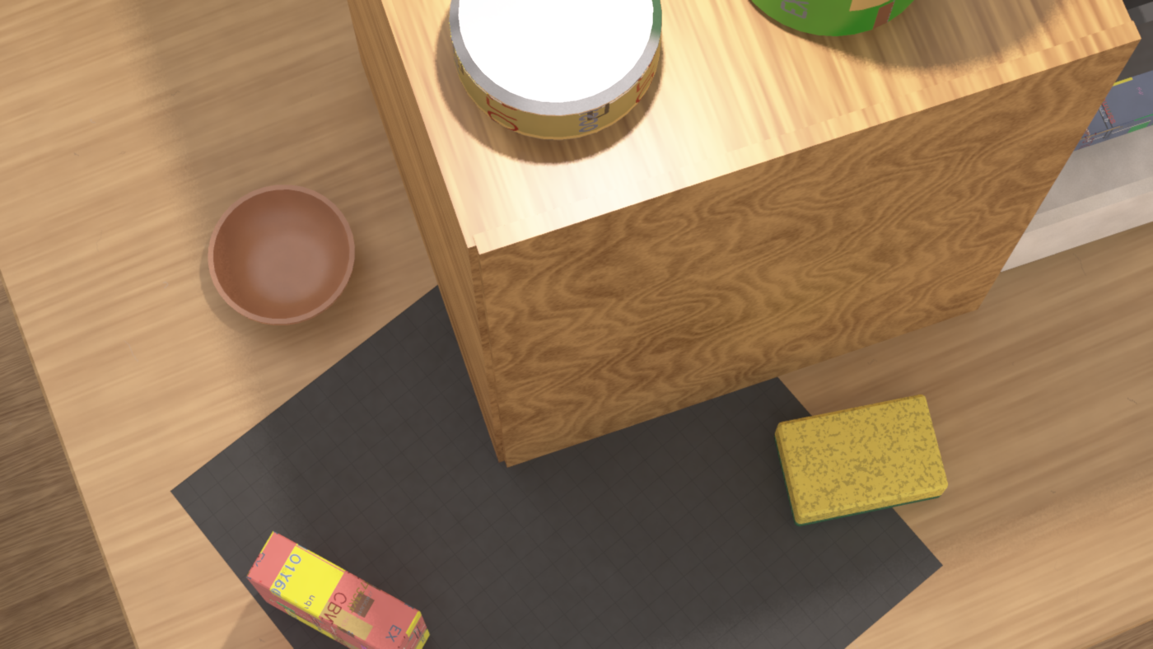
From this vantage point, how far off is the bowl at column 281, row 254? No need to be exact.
4 ft
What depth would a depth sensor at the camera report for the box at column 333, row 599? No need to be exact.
4 ft
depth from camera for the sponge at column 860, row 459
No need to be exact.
4 ft
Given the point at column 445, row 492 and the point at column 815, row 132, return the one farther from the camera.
The point at column 445, row 492
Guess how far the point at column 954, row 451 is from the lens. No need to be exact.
4 ft
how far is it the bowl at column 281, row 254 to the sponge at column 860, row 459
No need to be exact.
1 ft
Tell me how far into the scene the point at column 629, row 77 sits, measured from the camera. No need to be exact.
3 ft
